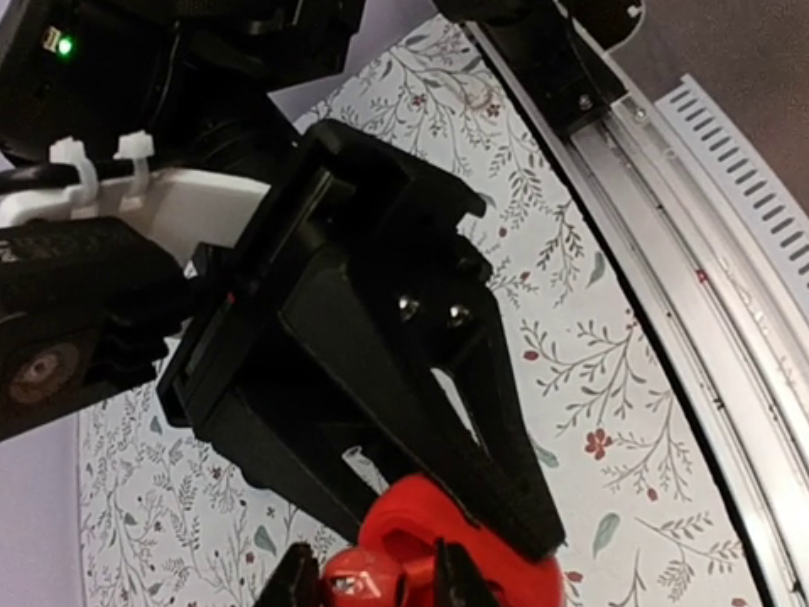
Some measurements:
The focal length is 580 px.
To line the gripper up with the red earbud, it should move 0.2 centimetres left and 0.7 centimetres down.
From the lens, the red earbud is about 9.6 centimetres away.
